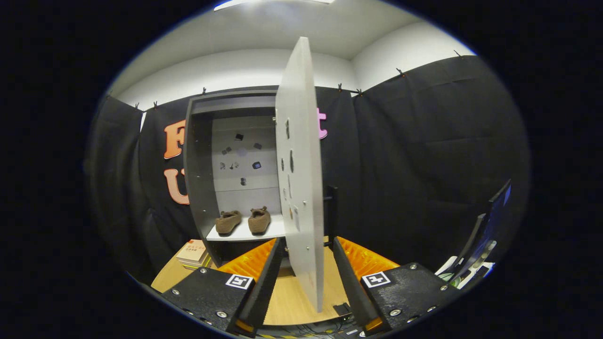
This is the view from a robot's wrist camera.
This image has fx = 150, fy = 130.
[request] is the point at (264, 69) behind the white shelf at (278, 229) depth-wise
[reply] Yes.
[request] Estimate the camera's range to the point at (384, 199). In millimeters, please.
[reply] Roughly 1037 mm.
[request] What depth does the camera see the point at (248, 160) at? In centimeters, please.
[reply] Roughly 74.6 cm.
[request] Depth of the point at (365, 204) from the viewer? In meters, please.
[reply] Roughly 1.195 m.
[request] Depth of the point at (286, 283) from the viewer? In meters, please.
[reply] Roughly 0.523 m.
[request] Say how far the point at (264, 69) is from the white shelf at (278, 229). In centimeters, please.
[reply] Roughly 138.0 cm.
